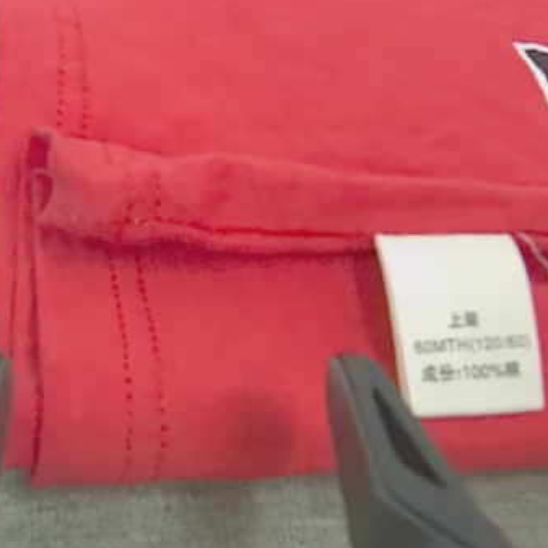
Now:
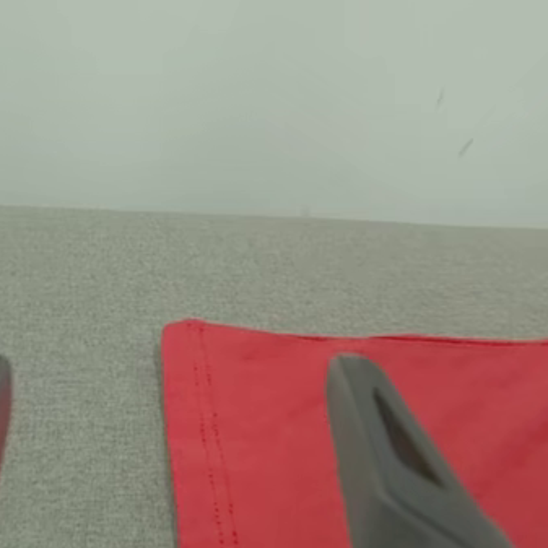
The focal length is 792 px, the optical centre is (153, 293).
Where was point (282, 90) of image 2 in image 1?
out of view
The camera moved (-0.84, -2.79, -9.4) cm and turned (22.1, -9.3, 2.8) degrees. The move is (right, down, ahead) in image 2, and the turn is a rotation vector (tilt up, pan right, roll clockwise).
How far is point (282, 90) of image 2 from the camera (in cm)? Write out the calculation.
Same point in image 1: out of view, so can't triangulate
Depth ≈ 56.2 cm
